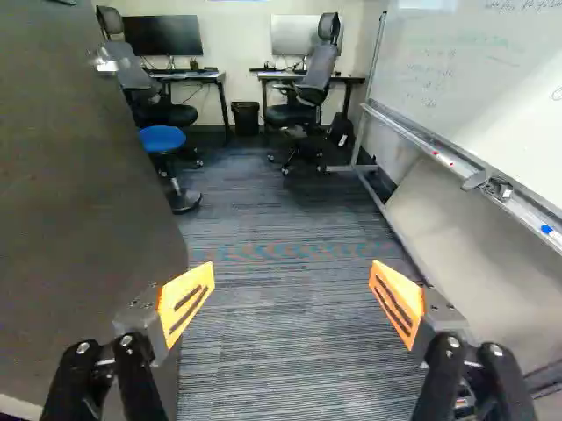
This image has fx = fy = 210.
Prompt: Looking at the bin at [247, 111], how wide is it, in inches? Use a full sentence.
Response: The width of the bin at [247, 111] is 12.0 in.

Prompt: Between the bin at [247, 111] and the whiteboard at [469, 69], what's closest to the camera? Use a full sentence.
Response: Weighing the bin at [247, 111] against the whiteboard at [469, 69] for camera distance, the nearer is the whiteboard.

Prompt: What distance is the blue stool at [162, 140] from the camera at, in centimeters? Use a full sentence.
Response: The camera is separated from the blue stool at [162, 140] by 131.7 cm.

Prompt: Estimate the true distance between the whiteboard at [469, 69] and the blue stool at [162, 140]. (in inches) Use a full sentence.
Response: Going straight from the whiteboard at [469, 69] to the blue stool at [162, 140] covers 62.9 in.

